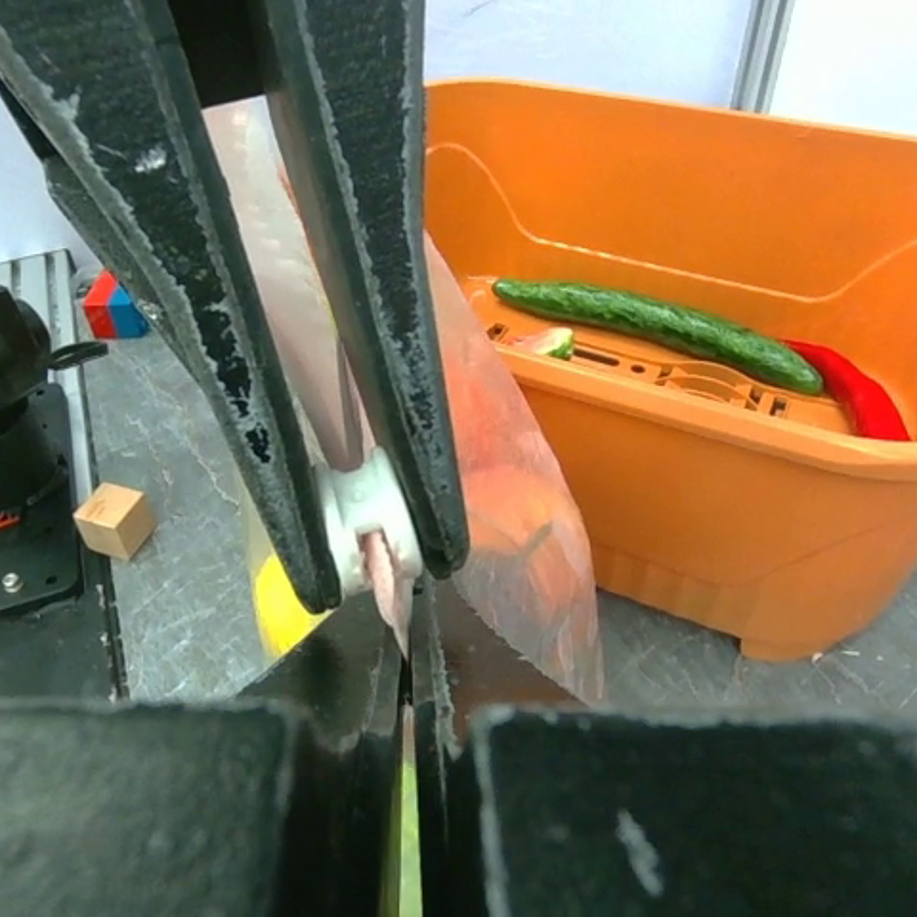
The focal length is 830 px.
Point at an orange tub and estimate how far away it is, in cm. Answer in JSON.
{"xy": [858, 239], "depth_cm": 48.9}
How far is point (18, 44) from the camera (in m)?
0.068
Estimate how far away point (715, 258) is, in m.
0.540
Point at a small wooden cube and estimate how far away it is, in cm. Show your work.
Position in the image: (115, 520)
Opposite edges: (89, 547), (141, 495)
Span in pixels = √((141 - 89)² + (547 - 495)²) = 74 px
Physical span ≈ 4.4 cm
Distance = focal length × physical span / span in pixels = 830 × 4.4 / 74 = 49.4 cm
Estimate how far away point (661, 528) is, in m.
0.361
